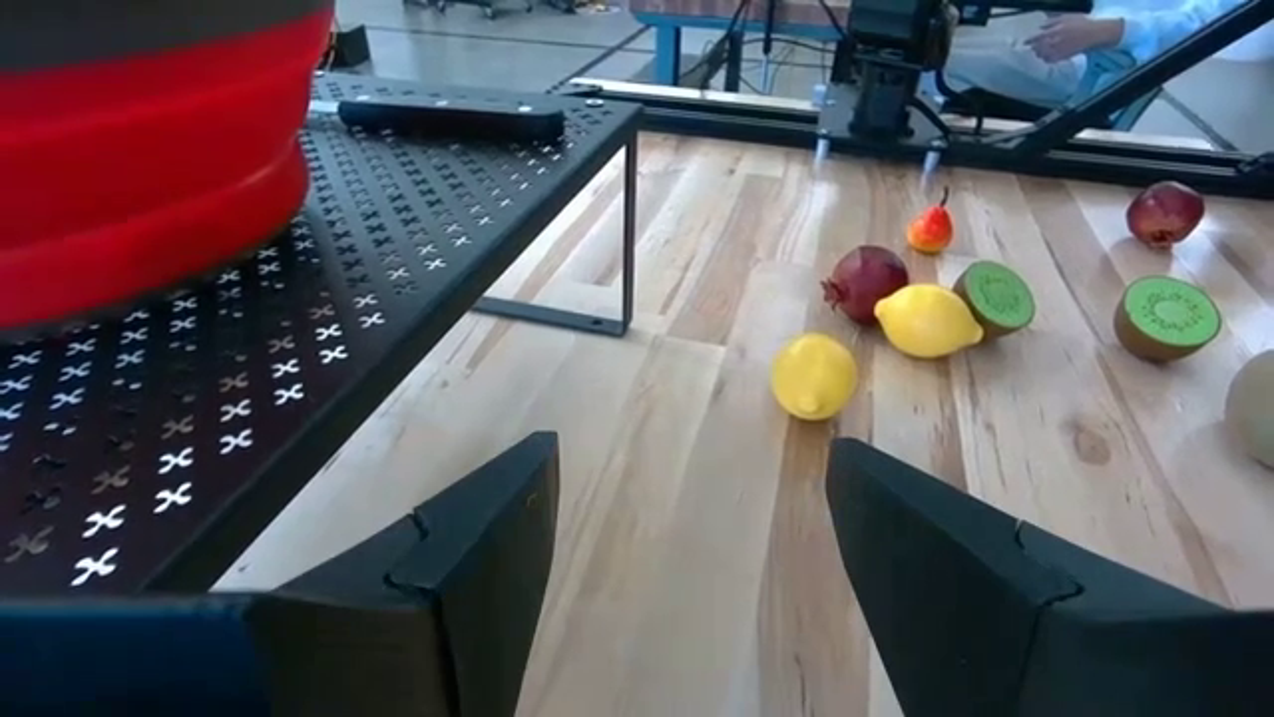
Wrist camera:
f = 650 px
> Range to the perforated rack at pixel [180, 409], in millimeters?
144
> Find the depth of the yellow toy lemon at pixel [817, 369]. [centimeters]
32.7
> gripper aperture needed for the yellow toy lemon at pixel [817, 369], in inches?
1.8
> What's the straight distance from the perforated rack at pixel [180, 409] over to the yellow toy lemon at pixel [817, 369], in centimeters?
26.6
